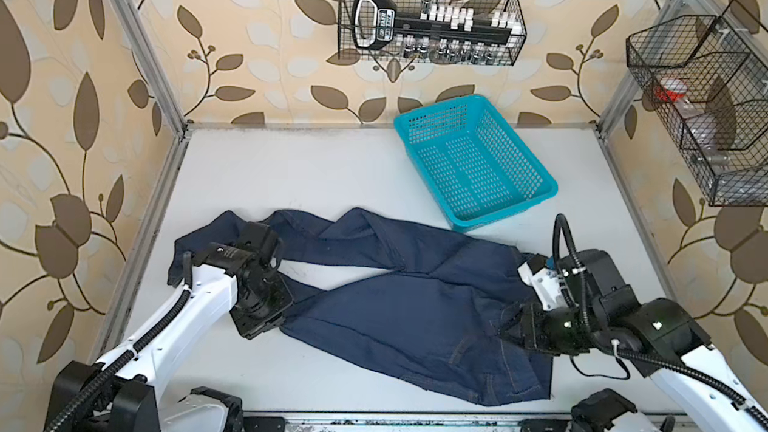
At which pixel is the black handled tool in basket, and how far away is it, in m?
(374, 13), 0.842 m
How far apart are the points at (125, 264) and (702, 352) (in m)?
1.060
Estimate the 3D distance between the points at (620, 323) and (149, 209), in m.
1.034
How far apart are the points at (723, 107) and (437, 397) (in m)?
0.738
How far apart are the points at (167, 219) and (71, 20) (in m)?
0.458
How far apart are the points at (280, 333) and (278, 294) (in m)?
0.106
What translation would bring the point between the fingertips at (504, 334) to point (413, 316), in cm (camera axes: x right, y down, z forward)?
-13.7, 0.9, 11.7
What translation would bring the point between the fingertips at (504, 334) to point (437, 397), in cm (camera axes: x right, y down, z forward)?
-10.0, 13.6, 6.4
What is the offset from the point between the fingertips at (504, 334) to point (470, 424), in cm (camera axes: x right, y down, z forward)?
-4.5, 17.3, 4.2
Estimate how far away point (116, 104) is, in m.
1.012
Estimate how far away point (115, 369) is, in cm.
42.7
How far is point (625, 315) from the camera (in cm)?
53.5
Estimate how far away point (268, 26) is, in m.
1.025
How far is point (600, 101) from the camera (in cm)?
119.9
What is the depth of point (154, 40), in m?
1.066
